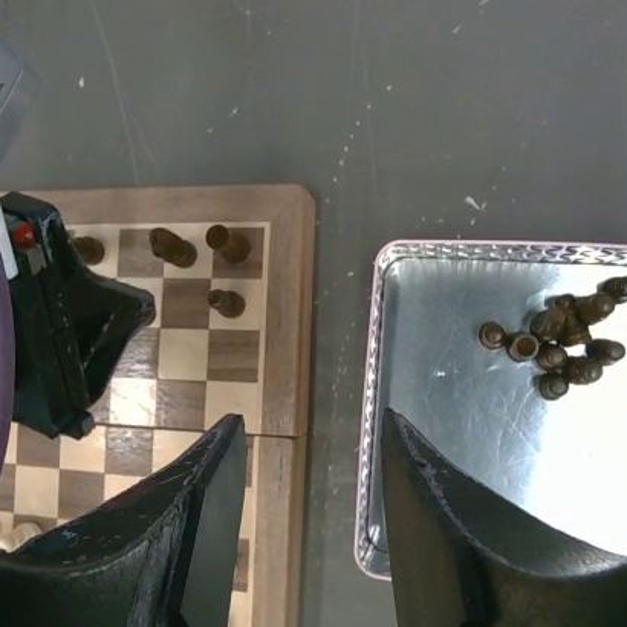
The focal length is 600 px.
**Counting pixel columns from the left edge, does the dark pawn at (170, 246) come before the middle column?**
yes

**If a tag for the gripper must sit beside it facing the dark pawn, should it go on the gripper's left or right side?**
left

